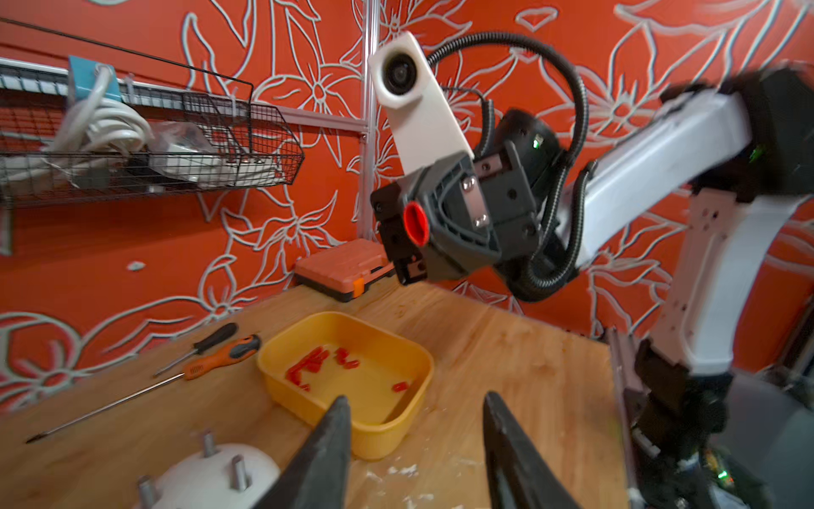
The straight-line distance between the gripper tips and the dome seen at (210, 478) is 0.223 m.
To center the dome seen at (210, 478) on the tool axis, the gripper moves 0.151 m to the left and 0.154 m down.
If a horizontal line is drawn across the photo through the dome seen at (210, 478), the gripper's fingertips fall above it.
